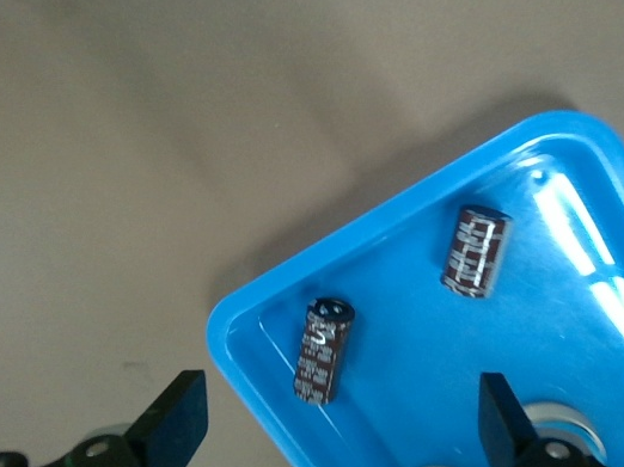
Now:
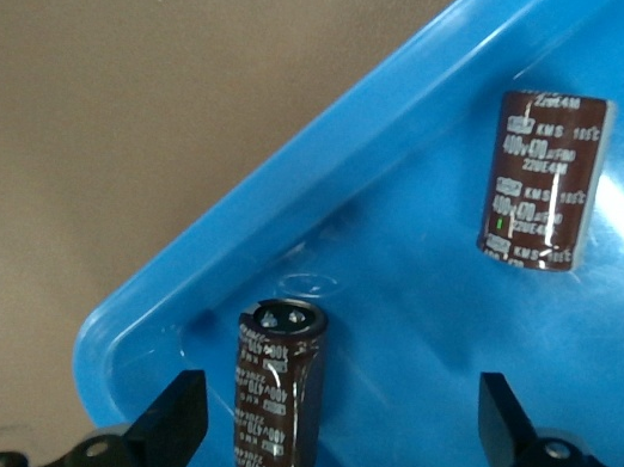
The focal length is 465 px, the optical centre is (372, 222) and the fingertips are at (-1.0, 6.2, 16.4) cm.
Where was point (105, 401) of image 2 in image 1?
[223, 350]
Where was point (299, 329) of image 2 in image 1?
[340, 316]
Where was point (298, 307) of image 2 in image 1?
[338, 304]
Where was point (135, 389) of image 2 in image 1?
[239, 344]
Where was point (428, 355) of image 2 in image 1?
[408, 335]
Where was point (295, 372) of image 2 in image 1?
[338, 339]
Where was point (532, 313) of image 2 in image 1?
[466, 317]
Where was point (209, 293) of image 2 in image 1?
[288, 292]
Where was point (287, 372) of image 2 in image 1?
[334, 338]
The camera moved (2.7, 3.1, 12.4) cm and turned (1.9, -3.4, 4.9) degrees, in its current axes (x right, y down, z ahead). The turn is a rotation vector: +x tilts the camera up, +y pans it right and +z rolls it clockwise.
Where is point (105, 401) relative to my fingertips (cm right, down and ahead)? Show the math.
Match in image 1: (223, 350)
Lens distortion: small
Without the rotation = (223, 350) rotated by (-1.9, 3.4, -4.9) degrees = (263, 376)
Parallax in x = 263 − 105 = 158 px
Pixels from centre = 263 − 372 = -109 px
Depth = (focal length × move right − pixels from centre × move ahead) ÷ parallax = (465 × 2.7 − (-109) × 12.4) ÷ 158 = (1255.5 − (-1351.6)) ÷ 158 = 2607.1 ÷ 158 = 16.5 cm
Right of the camera ≈ -9.6 cm
Down from the camera ≈ 6.5 cm
Offset = (right, down, depth) − fingertips = (-9.6, 6.5, 16.5) − (-1.0, 6.2, 16.4) = (-8.6, 0.3, 0.1) cm
Between the fingers? no
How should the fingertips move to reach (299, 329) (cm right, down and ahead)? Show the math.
Match in image 1: (340, 316)
Lens distortion: small
Without the rotation = (340, 316) rotated by (-1.9, 3.4, -4.9) degrees = (376, 333)
Parallax in x = 376 − 299 = 77 px
Pixels from centre = 376 − 372 = 4 px
Depth = (focal length × move right − pixels from centre × move ahead) ÷ parallax = (465 × 2.7 − 4 × 12.4) ÷ 77 = (1255.5 − 49.6) ÷ 77 = 1205.9 ÷ 77 = 15.7 cm
Right of the camera = (x − centre x) × depth ÷ focal length = (299 − 372) × 15.7 ÷ 465 = -2.5 cm
Down from the camera = (y − centre y) × depth ÷ focal length = (329 − 222) × 15.7 ÷ 465 = 3.6 cm
Offset = (right, down, depth) − fingertips = (-2.5, 3.6, 15.7) − (-1.0, 6.2, 16.4) = (-1.5, -2.6, -0.7) cm
Between the fingers? no
